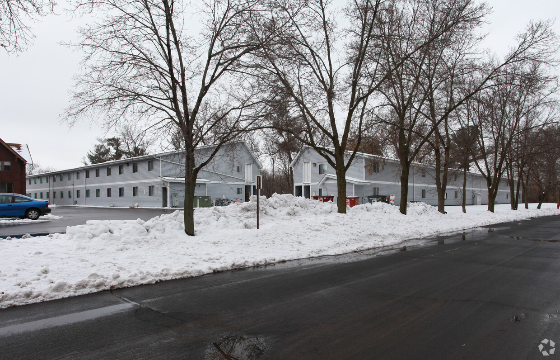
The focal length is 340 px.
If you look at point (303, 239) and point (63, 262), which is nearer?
point (63, 262)

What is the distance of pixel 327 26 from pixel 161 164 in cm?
2653

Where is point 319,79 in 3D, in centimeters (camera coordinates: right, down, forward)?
(197, -498, 1673)

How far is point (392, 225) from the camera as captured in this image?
634 inches

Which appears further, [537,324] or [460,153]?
[460,153]

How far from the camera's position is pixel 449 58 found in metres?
20.3

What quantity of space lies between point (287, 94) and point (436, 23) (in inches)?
380

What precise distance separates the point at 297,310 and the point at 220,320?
3.98 ft

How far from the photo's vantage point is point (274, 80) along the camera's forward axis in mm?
14562

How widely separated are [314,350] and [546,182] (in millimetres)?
62238

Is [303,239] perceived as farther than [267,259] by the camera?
Yes

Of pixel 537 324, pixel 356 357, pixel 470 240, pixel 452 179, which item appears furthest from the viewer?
pixel 452 179

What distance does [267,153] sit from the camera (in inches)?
687

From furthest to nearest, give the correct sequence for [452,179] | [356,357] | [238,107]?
[452,179] > [238,107] > [356,357]

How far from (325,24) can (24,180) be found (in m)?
42.4

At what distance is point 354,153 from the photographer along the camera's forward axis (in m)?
17.4

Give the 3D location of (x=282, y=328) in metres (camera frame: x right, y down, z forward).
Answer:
(0.04, 2.02, 4.59)

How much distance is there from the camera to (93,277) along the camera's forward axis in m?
6.81

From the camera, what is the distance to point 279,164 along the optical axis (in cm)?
5178

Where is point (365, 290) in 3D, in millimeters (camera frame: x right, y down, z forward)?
(1637, 2112, 6430)

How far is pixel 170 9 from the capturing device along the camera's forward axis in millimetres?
10383

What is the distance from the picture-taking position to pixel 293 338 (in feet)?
13.9

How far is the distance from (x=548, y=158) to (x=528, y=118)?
442 centimetres
